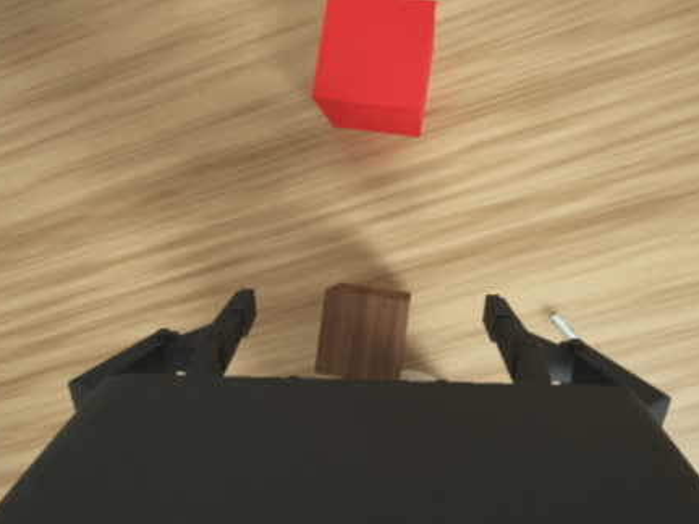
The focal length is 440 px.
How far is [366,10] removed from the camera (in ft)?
0.600

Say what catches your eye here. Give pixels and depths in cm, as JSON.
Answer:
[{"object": "cube", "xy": [363, 332], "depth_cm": 19.7}]

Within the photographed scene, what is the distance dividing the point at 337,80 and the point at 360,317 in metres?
0.105

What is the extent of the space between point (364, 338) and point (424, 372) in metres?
0.052

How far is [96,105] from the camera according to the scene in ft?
0.847

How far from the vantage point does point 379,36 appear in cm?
18.2

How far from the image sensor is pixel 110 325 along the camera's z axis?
0.260 metres

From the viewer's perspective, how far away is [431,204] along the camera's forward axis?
22.8 cm

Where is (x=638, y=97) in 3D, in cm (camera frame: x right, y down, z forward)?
(14.6, -8.3, 20.9)

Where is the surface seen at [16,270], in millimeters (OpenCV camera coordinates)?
(-197, 4, 269)

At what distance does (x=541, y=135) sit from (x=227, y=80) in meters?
0.174

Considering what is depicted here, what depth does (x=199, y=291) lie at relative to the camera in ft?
0.822

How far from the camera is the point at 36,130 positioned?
0.265 meters

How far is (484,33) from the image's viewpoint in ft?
0.722
